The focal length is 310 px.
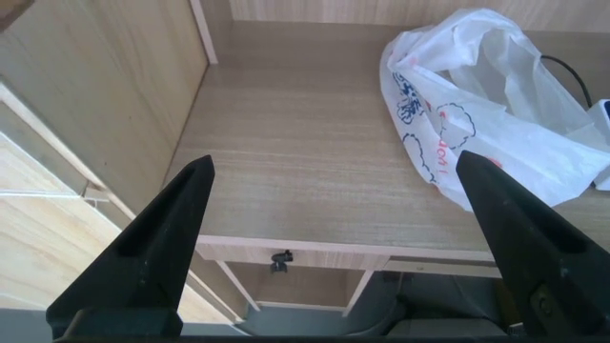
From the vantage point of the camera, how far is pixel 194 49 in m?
0.494

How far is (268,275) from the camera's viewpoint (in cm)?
91.7

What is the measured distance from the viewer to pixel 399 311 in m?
0.963

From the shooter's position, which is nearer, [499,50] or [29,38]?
[29,38]

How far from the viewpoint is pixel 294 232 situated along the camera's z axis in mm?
377

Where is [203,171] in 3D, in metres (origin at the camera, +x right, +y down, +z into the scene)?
(-0.038, -0.003, 0.123)

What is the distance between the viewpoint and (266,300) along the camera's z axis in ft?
2.906

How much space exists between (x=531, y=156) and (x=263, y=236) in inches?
11.60

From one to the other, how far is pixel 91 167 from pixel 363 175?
0.302 m

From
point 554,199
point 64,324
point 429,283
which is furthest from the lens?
point 429,283

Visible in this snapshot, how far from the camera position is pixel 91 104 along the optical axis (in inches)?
10.96

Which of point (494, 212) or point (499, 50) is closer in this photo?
point (494, 212)

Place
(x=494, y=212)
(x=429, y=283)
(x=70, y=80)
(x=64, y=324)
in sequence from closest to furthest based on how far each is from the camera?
(x=64, y=324)
(x=494, y=212)
(x=70, y=80)
(x=429, y=283)

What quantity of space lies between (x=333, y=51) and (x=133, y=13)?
0.337m

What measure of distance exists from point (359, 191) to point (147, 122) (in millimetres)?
270

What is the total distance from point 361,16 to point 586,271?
0.629 metres

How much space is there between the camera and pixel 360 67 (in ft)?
1.795

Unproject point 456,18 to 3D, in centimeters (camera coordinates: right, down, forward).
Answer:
(22.9, -23.9, 46.8)

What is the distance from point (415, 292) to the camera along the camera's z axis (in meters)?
0.991

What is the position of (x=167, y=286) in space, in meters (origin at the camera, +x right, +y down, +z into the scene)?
(-0.038, 0.031, 0.091)

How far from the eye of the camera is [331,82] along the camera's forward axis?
20.65 inches

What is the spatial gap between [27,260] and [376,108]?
1.834 ft

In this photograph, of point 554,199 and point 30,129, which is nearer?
point 30,129
